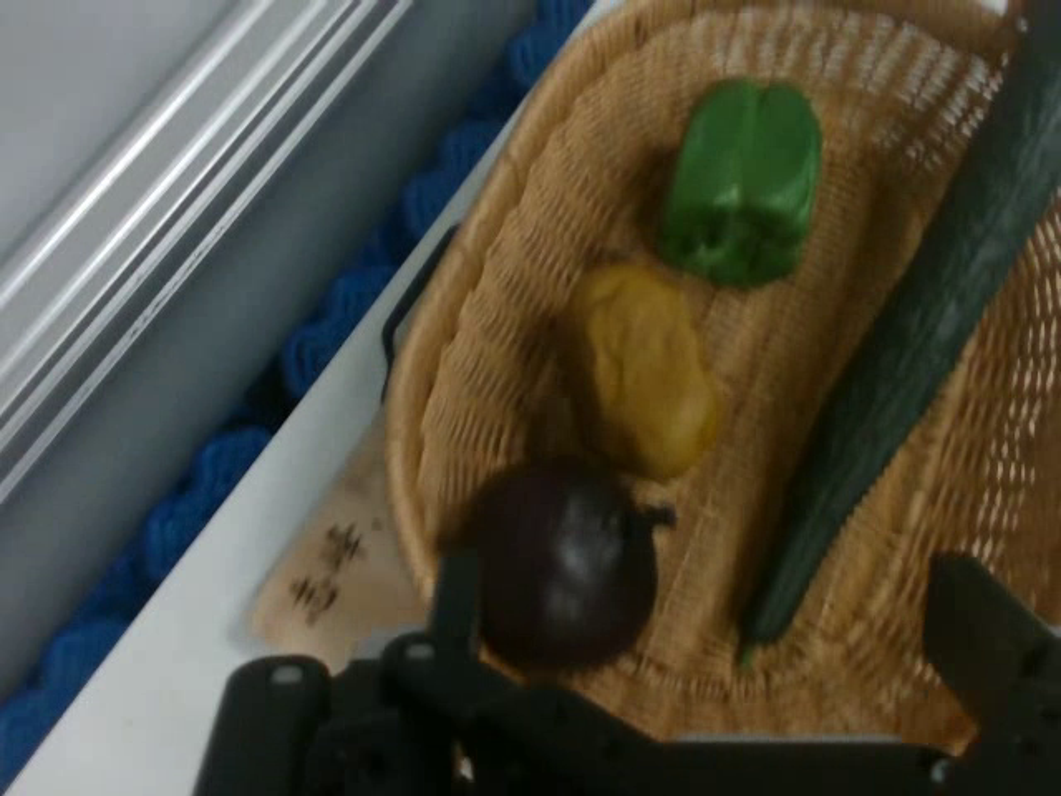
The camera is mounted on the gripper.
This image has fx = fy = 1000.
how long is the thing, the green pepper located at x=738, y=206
8.8 cm.

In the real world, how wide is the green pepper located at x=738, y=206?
5.9 cm.

